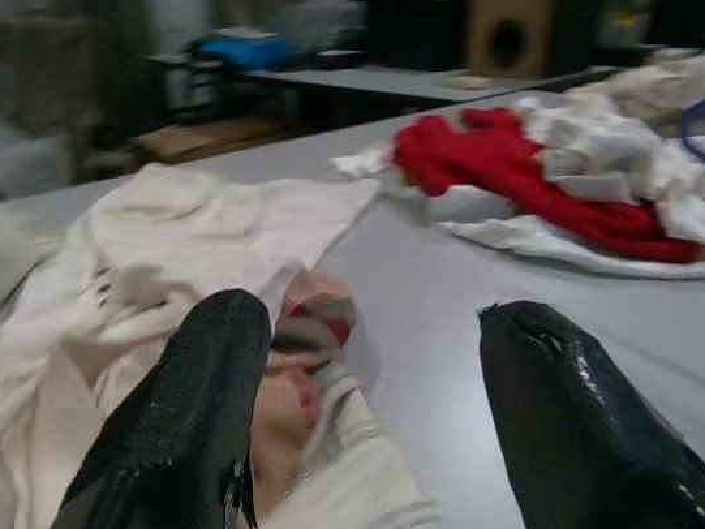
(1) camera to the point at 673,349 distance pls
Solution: 32.9 centimeters.
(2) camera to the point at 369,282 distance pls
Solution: 41.0 centimeters.
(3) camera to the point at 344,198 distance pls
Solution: 55.8 centimeters.
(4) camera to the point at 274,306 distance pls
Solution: 30.1 centimeters.
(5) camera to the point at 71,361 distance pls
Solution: 19.9 centimeters.
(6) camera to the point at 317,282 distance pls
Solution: 35.2 centimeters.
